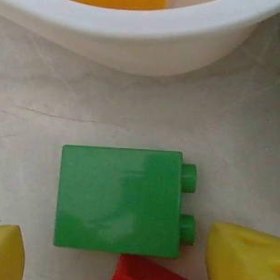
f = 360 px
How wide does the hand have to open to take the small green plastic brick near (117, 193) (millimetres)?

39

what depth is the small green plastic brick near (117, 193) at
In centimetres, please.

11.0

